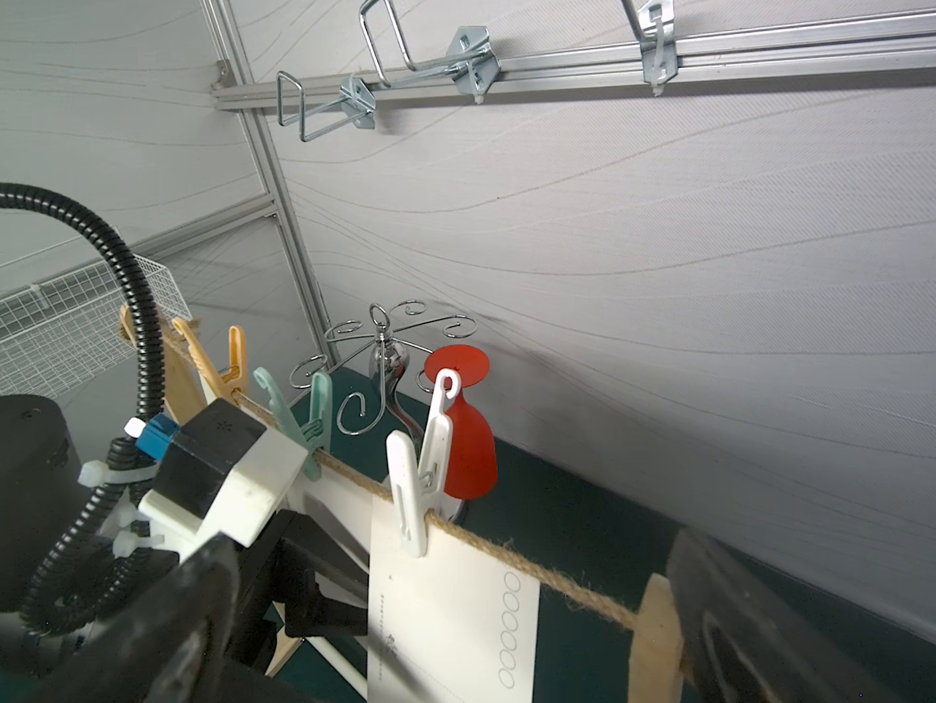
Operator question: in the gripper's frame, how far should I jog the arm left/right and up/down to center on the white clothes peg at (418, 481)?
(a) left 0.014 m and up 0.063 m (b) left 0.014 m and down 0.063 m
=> (b)
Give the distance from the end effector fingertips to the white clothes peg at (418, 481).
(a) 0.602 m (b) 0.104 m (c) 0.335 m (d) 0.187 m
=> (b)
